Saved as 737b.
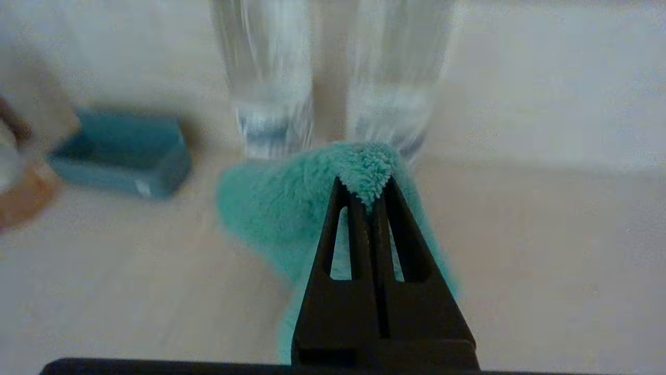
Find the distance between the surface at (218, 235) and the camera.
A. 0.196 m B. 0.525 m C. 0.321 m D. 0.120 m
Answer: C.
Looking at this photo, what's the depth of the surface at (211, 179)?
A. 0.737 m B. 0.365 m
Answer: B.
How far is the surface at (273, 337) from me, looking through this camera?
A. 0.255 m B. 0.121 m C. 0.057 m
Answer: A.
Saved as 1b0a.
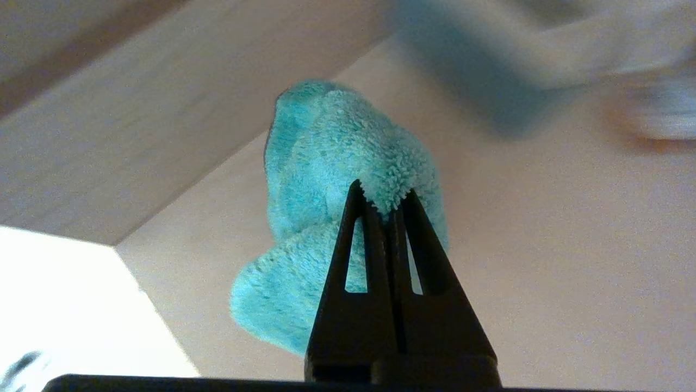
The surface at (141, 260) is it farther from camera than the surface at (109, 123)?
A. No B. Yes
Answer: B.
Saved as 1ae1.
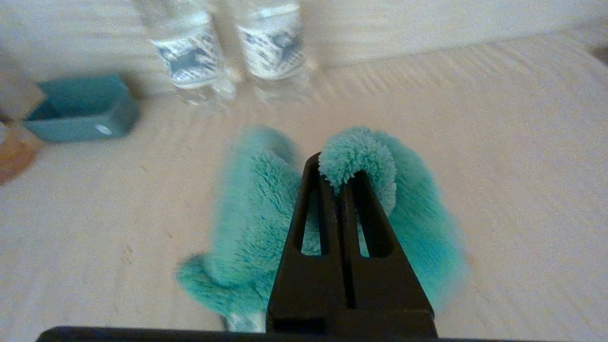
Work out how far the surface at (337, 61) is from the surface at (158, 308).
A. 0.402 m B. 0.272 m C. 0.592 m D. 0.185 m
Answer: A.
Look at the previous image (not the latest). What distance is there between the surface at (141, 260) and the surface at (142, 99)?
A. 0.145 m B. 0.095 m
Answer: A.
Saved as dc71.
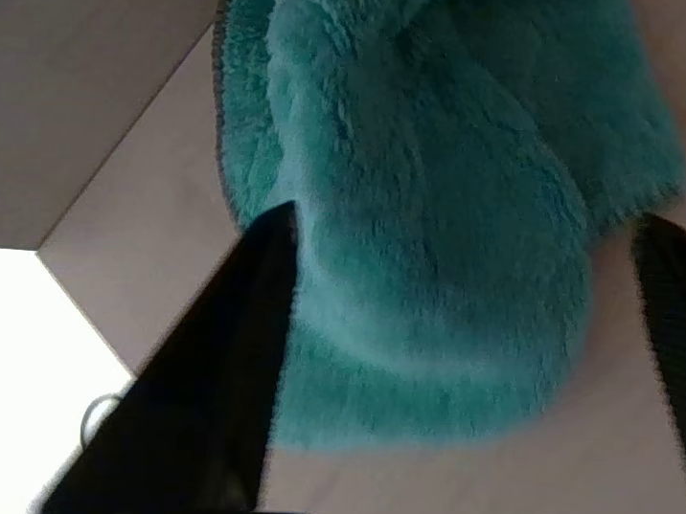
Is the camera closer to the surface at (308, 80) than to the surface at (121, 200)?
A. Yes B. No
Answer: A.
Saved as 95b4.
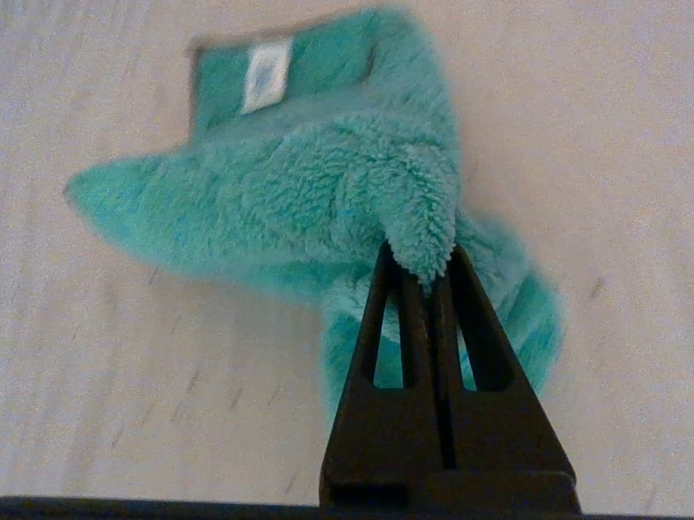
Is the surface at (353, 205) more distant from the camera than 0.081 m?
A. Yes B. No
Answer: A.
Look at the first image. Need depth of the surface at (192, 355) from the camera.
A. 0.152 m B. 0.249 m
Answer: B.
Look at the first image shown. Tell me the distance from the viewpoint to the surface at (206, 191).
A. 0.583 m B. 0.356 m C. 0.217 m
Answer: B.
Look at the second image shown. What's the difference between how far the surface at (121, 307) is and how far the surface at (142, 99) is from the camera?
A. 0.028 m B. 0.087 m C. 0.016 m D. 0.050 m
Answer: B.
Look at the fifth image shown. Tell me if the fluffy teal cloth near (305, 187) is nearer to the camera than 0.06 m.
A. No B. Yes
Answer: A.
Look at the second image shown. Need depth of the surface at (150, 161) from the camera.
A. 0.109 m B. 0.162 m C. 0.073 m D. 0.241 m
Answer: D.
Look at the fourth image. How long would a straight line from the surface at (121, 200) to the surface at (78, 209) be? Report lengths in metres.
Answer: 0.020 m
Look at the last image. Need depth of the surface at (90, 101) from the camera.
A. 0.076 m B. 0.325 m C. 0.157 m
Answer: B.
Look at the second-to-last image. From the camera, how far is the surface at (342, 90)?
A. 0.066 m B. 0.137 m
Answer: B.
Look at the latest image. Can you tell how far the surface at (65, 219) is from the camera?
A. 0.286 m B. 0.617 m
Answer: A.
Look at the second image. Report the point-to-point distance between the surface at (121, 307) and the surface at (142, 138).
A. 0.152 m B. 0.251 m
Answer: A.
